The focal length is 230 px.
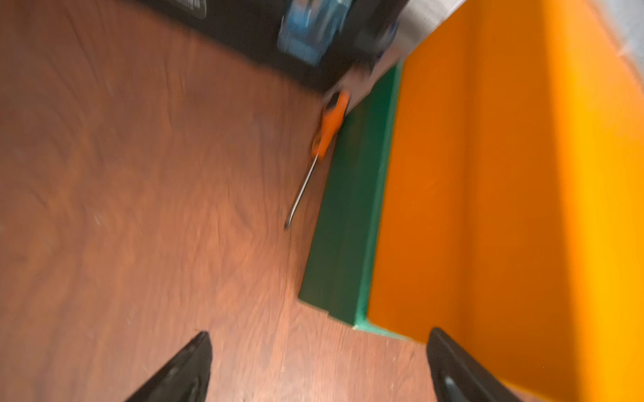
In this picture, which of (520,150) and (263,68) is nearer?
(520,150)

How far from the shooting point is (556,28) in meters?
0.12

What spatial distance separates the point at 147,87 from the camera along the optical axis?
0.25 metres

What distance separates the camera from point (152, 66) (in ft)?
0.83

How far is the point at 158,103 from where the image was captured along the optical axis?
0.813ft

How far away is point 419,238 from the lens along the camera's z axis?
0.16 metres

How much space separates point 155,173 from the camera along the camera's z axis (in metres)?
0.23

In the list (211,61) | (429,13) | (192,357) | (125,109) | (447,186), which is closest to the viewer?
(192,357)

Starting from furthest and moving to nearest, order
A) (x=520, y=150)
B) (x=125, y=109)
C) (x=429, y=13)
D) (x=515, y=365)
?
1. (x=429, y=13)
2. (x=125, y=109)
3. (x=520, y=150)
4. (x=515, y=365)

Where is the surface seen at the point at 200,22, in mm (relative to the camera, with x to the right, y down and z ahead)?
(-124, -170, 241)

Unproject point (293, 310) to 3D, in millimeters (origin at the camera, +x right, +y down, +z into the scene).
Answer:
(-33, 120, 274)

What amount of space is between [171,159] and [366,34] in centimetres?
22.7

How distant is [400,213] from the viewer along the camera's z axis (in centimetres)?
17.9

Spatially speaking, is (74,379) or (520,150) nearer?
(520,150)

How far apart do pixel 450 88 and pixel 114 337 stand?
0.33m

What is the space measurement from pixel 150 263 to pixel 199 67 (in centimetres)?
20.8

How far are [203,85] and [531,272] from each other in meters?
0.32

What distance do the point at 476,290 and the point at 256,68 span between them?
32.0cm

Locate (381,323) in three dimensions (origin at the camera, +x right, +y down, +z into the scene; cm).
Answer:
(4.1, 7.9, 16.1)

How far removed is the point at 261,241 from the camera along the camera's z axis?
271 mm

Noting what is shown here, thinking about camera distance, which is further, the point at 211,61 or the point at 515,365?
the point at 211,61

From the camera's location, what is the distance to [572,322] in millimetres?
85

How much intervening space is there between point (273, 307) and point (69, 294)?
0.570 feet
